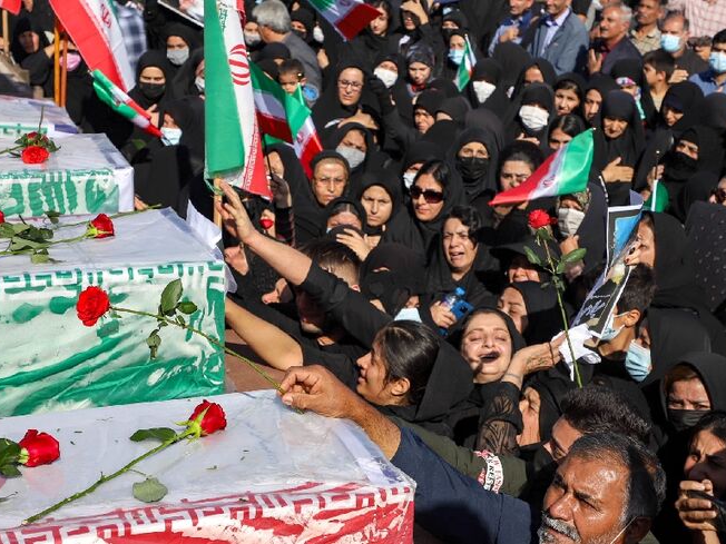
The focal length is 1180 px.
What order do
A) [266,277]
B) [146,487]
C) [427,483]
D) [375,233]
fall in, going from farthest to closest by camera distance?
[375,233]
[266,277]
[427,483]
[146,487]

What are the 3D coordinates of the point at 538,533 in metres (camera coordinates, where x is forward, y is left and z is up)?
(2.85, -0.42, -0.63)

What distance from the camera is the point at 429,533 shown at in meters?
3.05

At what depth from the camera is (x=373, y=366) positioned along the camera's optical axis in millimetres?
3862

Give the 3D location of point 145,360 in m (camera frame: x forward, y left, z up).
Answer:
(3.50, 0.65, -0.27)

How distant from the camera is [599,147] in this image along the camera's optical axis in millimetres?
8111

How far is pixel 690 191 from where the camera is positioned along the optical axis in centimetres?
748

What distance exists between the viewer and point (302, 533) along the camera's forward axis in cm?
234

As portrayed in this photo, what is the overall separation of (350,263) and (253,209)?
1475 millimetres

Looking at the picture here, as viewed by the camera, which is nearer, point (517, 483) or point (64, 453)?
point (64, 453)

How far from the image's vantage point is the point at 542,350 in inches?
174

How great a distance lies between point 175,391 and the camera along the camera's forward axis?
3565 millimetres

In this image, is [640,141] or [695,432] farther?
[640,141]

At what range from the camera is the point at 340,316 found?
443 centimetres

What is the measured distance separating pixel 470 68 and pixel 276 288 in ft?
16.7

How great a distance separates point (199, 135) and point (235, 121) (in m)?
2.72

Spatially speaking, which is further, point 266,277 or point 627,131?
point 627,131

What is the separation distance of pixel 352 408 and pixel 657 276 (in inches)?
137

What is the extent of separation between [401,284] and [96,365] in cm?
230

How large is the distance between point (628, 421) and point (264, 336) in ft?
4.20

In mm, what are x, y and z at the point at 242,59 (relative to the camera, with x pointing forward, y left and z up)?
(4769, 489, 860)

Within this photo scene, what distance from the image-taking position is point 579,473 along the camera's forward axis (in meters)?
2.78

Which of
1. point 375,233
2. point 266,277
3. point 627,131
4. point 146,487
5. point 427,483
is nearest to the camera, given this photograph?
point 146,487
